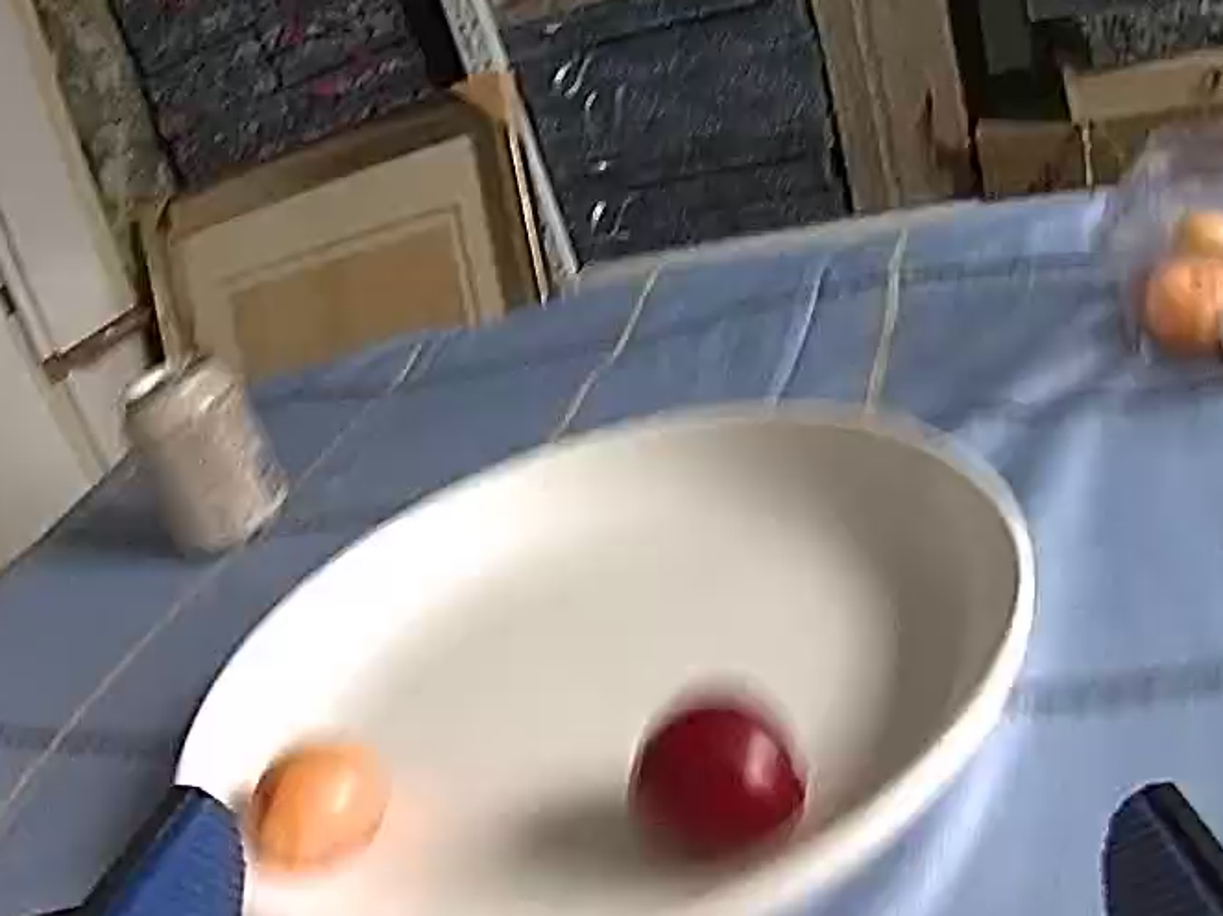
<question>Estimate depth: the white plate located at (690, 534).
[A] 0.20 meters
[B] 0.41 meters</question>
<answer>[B]</answer>
<question>Am I right that the red fruit located at (717, 778) is wider than 0.02 meters?
[A] Yes
[B] No</question>
<answer>[A]</answer>
<question>between the red fruit located at (717, 778) and the small orange fruit located at (320, 802) which is further from camera
[A] the small orange fruit
[B] the red fruit</question>
<answer>[A]</answer>
